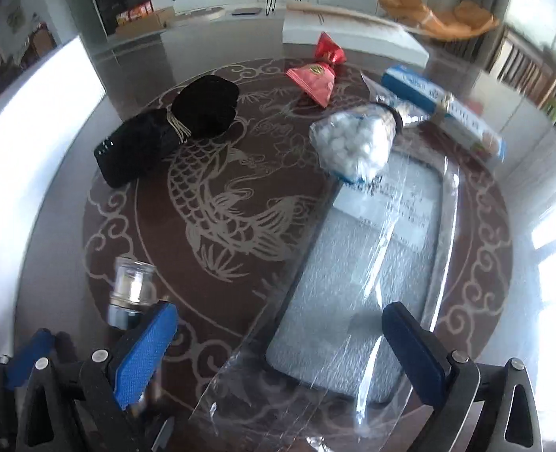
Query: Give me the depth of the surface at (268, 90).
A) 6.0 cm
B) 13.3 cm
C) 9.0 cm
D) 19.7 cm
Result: D)
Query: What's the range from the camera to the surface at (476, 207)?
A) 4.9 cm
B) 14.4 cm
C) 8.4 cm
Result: B)
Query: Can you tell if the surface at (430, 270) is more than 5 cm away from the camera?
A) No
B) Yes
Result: B)
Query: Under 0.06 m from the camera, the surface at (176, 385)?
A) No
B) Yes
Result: A)
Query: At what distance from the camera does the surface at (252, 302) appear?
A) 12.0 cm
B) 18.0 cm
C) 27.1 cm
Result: A)
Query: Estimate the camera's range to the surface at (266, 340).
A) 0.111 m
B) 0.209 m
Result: A)
